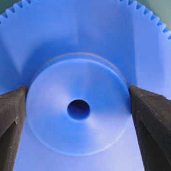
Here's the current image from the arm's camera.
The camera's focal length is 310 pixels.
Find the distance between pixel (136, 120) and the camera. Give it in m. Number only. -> 0.147
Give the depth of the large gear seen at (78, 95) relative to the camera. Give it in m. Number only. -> 0.166
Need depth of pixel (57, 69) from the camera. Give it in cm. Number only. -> 16.1
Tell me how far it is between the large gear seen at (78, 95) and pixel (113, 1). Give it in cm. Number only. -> 5.2
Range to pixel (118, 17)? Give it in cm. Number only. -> 16.3
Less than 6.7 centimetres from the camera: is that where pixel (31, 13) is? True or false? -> False.
